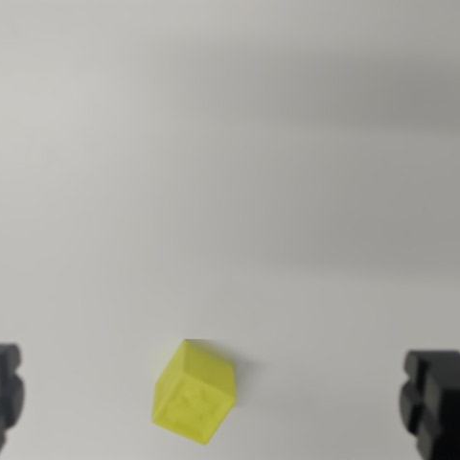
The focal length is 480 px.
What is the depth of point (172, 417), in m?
0.417
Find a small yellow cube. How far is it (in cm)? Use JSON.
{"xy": [195, 393], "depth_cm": 41.1}
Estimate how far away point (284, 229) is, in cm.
42.4
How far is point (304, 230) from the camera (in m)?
0.425
